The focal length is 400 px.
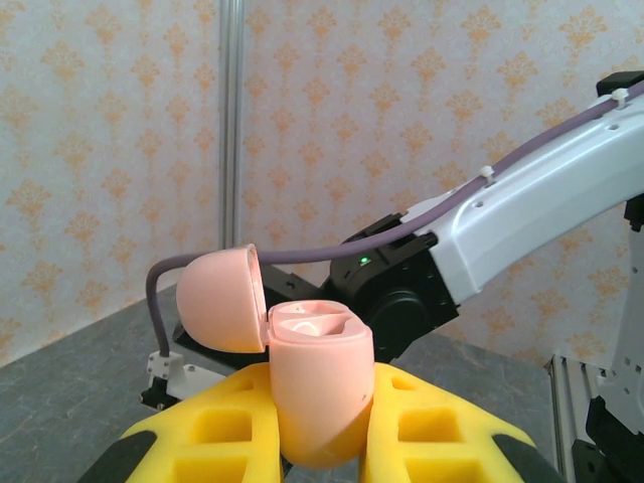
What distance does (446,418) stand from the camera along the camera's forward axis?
69 mm

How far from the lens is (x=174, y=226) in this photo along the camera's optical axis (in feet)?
2.70

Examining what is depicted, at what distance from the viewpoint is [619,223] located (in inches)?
24.02

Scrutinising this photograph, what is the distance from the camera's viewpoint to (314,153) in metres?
0.82

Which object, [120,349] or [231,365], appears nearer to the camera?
[231,365]

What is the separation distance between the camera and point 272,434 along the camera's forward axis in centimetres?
6.4

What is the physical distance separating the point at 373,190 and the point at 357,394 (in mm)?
729

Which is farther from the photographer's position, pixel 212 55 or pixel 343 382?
pixel 212 55

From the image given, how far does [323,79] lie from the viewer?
0.77 metres

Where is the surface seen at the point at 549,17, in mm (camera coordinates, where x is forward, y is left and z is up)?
(588, -349, 337)

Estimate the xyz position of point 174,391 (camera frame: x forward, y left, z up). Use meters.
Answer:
(0.301, 0.109, -0.114)

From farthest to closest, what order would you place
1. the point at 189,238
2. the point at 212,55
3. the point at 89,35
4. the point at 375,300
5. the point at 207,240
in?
the point at 207,240
the point at 189,238
the point at 212,55
the point at 89,35
the point at 375,300

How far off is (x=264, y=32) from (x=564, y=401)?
2.770 ft

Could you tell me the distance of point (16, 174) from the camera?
1.774 ft

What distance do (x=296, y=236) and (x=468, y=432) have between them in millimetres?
836

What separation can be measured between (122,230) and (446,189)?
0.59 m

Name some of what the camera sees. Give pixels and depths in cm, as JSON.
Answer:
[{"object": "open pink charging case", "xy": [317, 387], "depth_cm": 7.0}]

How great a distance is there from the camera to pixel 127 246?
0.73 meters
